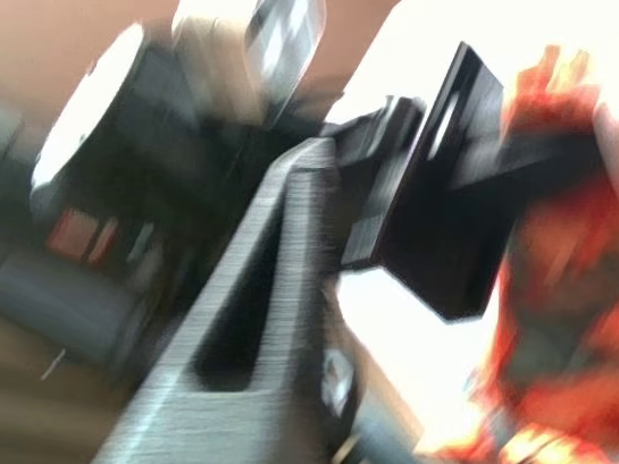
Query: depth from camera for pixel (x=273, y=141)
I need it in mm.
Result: It's roughly 280 mm from the lens.
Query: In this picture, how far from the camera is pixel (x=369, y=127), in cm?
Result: 25 cm from the camera.
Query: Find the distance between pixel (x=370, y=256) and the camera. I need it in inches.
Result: 9 in or so.
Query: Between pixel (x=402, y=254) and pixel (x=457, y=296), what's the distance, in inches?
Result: I get 1 in.
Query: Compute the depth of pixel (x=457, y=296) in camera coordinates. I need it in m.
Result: That's 0.24 m.
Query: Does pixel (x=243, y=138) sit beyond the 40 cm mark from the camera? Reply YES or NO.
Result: NO
